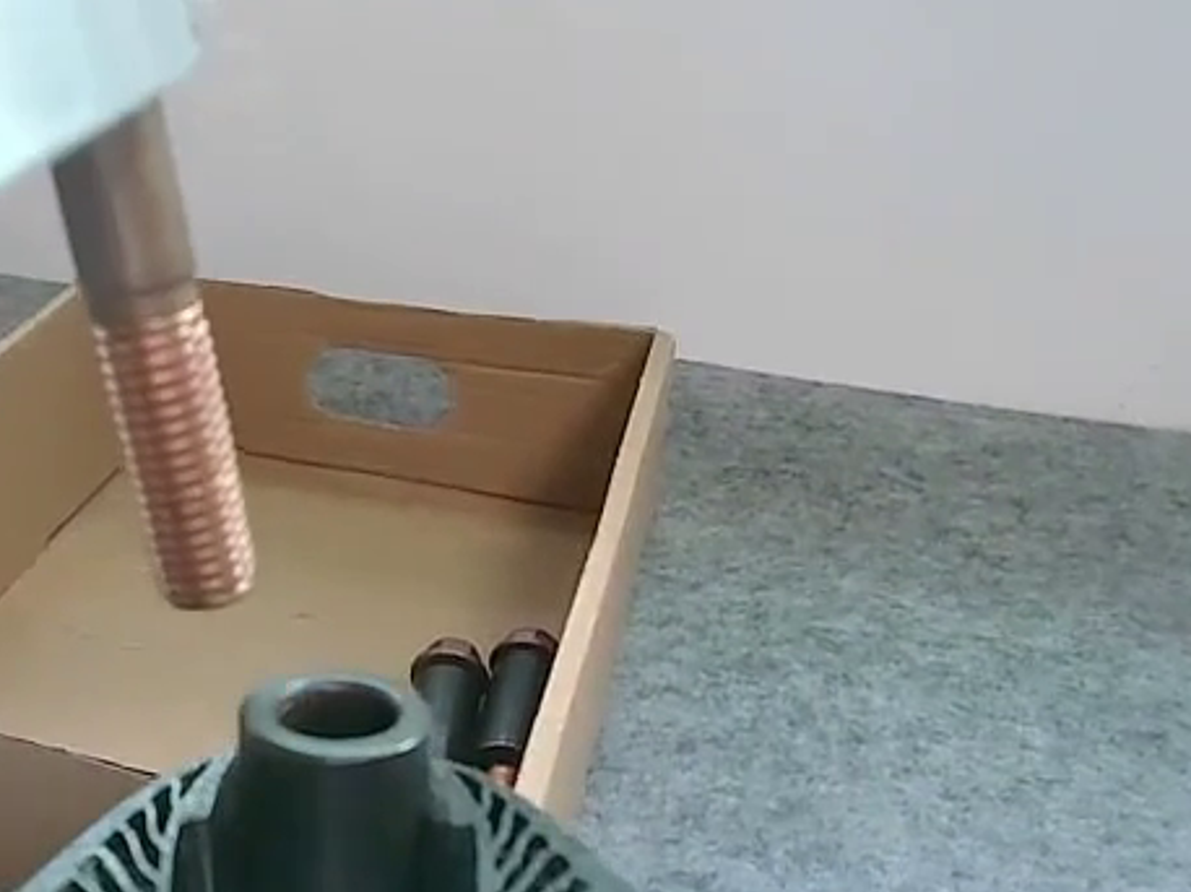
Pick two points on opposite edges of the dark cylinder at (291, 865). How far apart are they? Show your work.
Real size ≈ 1.8 cm
Opposite edges: (223, 860), (412, 876)
Apparent size = √((412 - 223)² + (876 - 860)²) = 190 px
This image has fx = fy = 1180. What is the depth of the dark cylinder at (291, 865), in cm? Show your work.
Depth = focal length · real size / apparent size = 1180 · 1.8 / 190 = 11.2 cm
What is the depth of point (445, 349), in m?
0.367
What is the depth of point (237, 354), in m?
0.394
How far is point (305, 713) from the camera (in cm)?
12.0
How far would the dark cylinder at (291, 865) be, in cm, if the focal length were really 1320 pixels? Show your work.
Depth = focal length · real size / apparent size = 1320 · 1.8 / 190 = 12.5 cm
